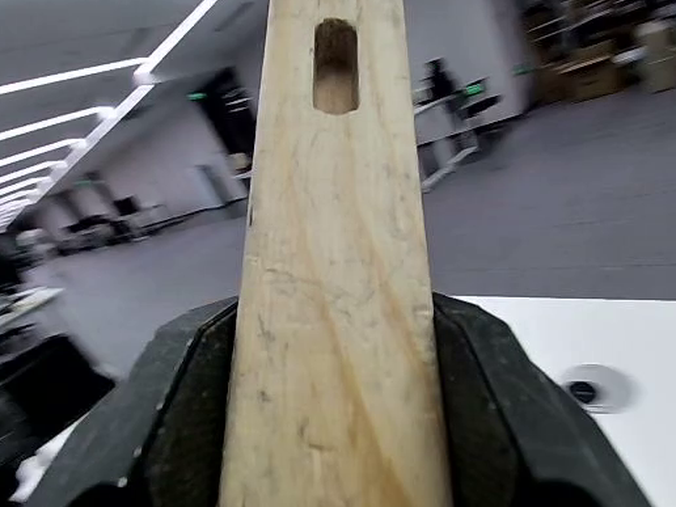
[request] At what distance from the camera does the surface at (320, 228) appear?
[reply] The camera is 8.1 cm from the surface at (320, 228).
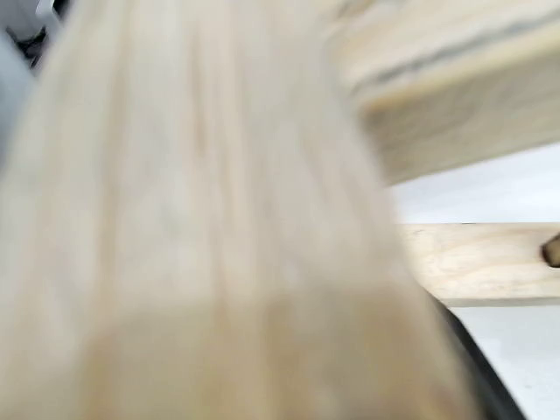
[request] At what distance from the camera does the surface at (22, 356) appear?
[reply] The camera is 8.6 cm from the surface at (22, 356).
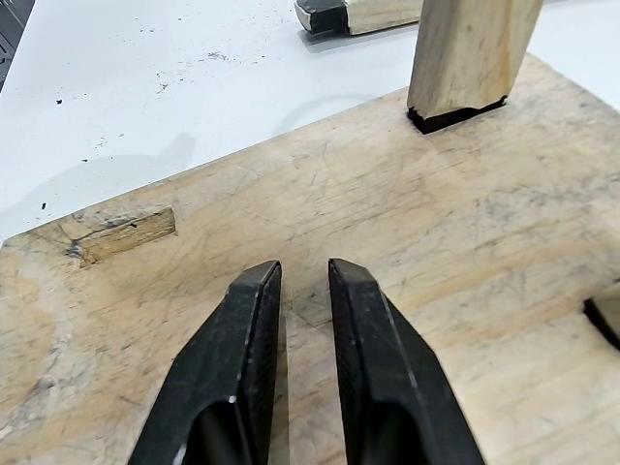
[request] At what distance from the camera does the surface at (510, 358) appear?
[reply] The camera is 8.3 cm from the surface at (510, 358).
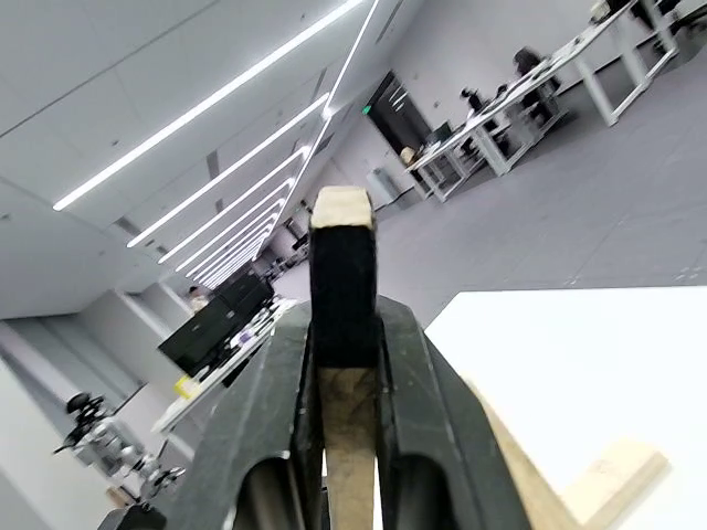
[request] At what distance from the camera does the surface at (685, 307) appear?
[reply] The camera is 38.4 cm from the surface at (685, 307).
